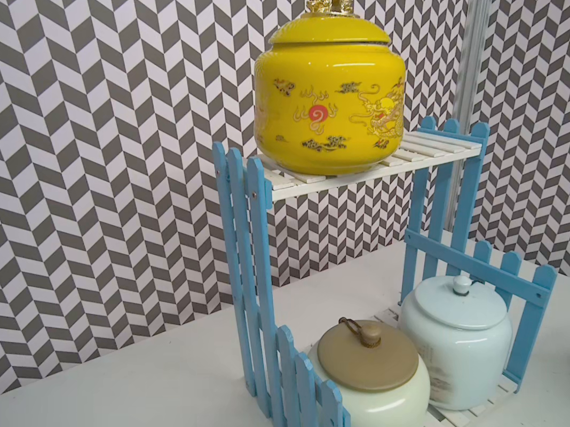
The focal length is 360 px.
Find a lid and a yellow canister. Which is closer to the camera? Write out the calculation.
Lid: pixel (366, 353), depth: about 35.3 cm
Yellow canister: pixel (331, 73), depth: about 25.5 cm
Comparison: 25.5 < 35.3
Closer: yellow canister
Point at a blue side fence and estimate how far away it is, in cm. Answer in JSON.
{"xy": [302, 415], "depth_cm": 31.6}
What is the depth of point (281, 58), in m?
0.266
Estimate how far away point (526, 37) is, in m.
0.716
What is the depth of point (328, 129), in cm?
26.7
